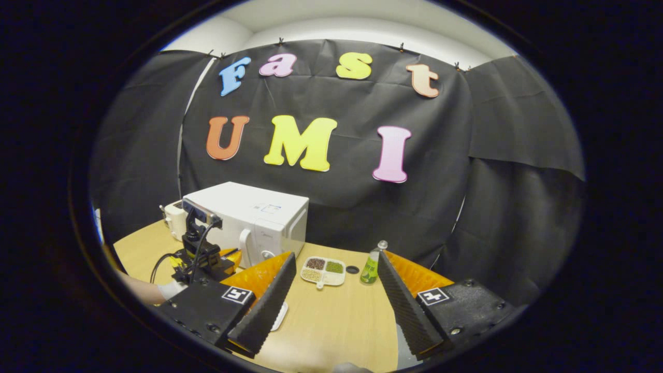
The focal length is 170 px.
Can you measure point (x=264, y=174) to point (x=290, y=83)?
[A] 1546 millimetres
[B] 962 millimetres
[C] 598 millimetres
[C] 598 millimetres
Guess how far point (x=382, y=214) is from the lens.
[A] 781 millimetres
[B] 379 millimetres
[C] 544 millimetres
[A] 781 millimetres
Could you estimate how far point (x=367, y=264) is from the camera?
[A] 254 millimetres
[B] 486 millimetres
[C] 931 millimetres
[B] 486 millimetres
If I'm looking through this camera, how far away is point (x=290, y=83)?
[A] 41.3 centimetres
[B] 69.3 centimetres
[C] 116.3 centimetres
[B] 69.3 centimetres
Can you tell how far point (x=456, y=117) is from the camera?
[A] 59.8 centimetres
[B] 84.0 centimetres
[A] 59.8 centimetres
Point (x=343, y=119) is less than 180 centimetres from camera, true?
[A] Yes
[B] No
[A] Yes
